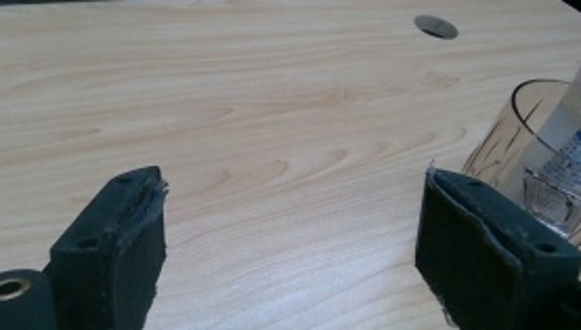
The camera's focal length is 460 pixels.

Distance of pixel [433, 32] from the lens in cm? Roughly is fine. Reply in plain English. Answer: 51 centimeters from the camera.
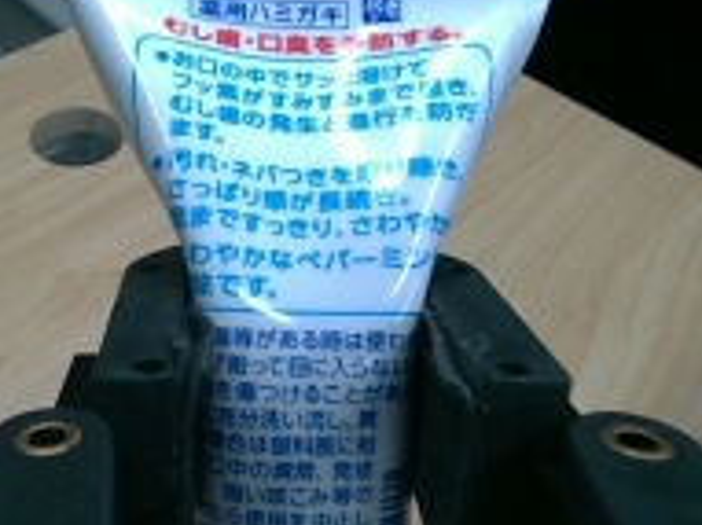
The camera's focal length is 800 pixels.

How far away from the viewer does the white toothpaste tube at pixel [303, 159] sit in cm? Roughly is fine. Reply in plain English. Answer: Estimated at 9 centimeters.
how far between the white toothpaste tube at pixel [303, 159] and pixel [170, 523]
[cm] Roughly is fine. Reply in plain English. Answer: Close to 4 centimeters.
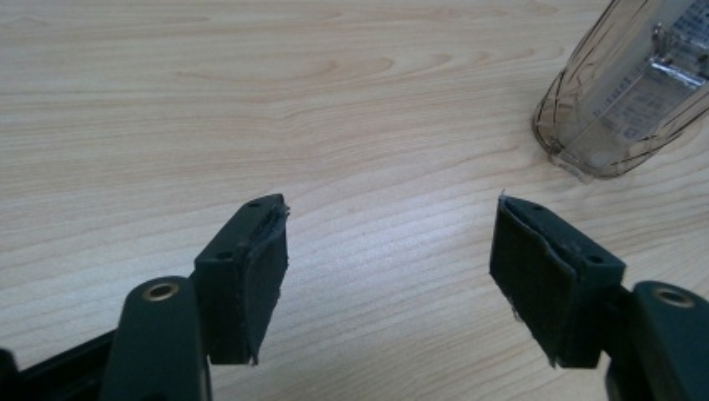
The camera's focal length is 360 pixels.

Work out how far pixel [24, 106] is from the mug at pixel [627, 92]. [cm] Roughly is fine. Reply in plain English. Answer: Straight line: 30 centimeters.
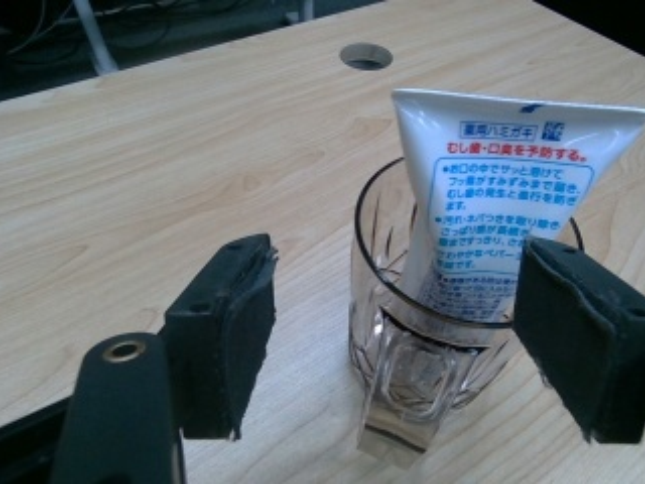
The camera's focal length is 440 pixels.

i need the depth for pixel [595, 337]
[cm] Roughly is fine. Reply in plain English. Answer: 7 centimeters, roughly.
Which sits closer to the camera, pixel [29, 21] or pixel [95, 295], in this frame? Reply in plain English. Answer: Pixel [95, 295] is nearer.
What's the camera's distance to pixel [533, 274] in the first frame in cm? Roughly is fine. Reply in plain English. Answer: The depth is 7 centimeters.
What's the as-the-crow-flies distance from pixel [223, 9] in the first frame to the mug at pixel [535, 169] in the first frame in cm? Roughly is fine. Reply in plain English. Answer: About 33 centimeters.
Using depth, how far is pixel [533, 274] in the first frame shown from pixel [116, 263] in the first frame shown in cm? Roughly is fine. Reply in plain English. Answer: About 6 centimeters, straight-line.
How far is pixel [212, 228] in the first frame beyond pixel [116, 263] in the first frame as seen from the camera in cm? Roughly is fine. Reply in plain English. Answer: 20 centimeters.
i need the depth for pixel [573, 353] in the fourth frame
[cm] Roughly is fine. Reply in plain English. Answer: Depth: 7 centimeters.
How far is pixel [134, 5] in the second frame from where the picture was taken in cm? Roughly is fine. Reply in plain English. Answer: 8 centimeters or so.
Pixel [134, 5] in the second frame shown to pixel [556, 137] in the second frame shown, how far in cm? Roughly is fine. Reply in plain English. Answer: Roughly 43 centimeters.
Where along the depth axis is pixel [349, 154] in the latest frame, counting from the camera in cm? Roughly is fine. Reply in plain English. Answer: Looks like 32 centimeters.
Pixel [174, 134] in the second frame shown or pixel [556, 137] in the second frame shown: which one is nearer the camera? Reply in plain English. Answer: Pretty sure it's pixel [174, 134] in the second frame shown.
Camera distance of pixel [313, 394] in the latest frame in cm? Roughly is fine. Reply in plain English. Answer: Approximately 21 centimeters.
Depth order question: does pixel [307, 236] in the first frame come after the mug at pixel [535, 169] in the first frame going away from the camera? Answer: yes
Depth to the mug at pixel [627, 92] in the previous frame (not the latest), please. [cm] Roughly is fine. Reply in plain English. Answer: That's 18 centimeters.
